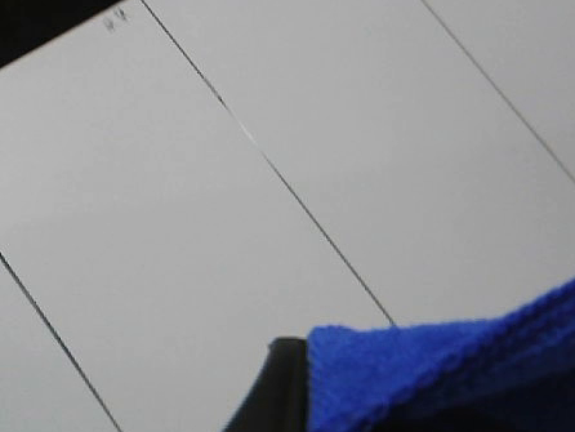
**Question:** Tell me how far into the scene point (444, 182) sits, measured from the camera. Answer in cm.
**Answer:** Roughly 105.5 cm.

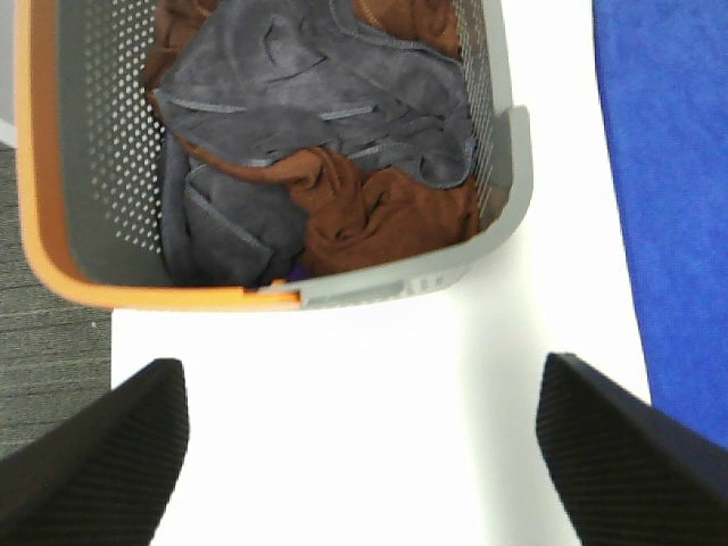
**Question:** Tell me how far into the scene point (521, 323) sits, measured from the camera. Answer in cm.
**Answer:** Roughly 44.2 cm.

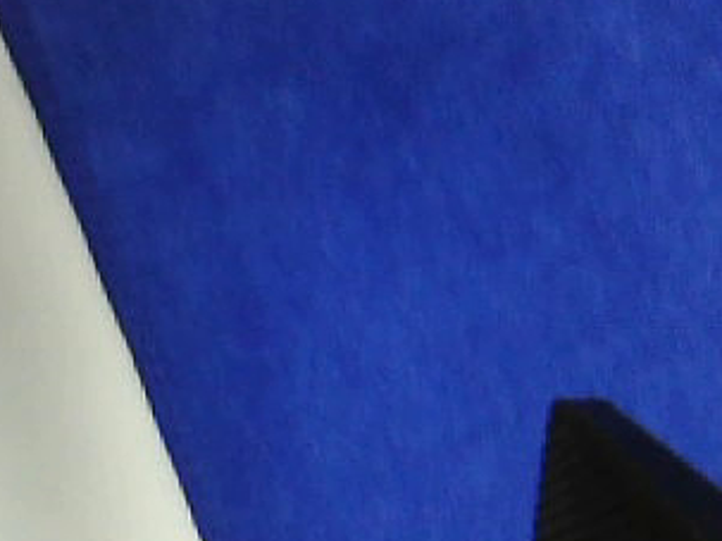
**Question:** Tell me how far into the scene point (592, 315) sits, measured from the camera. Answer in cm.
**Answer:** Roughly 24.5 cm.

